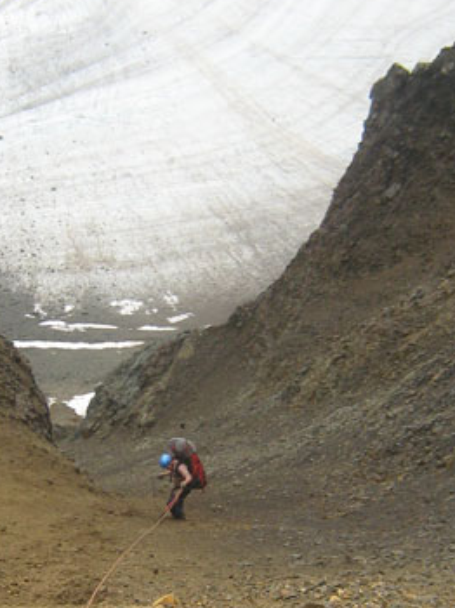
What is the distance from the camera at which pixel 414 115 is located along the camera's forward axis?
17386mm

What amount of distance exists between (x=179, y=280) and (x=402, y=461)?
26.6 meters

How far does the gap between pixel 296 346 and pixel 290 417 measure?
220 centimetres

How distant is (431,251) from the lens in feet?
48.9

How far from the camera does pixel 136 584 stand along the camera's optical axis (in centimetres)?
636

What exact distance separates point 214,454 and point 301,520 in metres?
4.83

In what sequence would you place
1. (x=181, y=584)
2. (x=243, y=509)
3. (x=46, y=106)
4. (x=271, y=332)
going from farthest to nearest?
(x=46, y=106), (x=271, y=332), (x=243, y=509), (x=181, y=584)

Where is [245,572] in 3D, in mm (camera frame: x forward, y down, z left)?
(6877, 2066, -145)

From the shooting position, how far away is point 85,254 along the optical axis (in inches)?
1453

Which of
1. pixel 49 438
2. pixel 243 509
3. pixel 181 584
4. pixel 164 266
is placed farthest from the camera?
pixel 164 266

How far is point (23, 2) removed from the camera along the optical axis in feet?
179

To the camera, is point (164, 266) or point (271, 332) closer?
point (271, 332)

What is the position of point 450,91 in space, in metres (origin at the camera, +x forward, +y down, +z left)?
(17.05, -3.75, -3.96)

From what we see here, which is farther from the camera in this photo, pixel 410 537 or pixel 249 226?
pixel 249 226

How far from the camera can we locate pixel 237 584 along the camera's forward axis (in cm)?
645

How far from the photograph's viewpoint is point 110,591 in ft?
20.1

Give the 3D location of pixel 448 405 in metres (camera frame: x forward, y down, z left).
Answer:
(9.88, 1.10, -2.37)

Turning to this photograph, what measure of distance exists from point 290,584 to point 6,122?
4158cm

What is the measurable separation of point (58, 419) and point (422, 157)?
1128 centimetres

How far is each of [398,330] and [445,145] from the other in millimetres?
4706

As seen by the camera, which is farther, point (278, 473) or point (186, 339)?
point (186, 339)

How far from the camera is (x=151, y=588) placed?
249 inches

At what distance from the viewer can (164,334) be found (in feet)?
103
